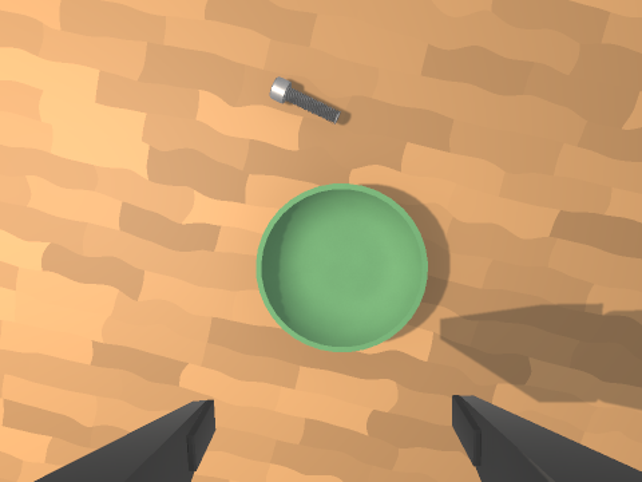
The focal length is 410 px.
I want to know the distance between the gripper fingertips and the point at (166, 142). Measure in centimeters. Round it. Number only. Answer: 18
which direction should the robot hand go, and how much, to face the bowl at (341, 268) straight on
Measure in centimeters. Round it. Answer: right: 1 and up: 2
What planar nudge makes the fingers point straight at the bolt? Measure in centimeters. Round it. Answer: left: 2 and up: 11
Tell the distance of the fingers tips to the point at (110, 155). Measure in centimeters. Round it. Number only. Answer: 20
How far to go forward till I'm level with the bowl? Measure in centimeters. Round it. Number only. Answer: 12
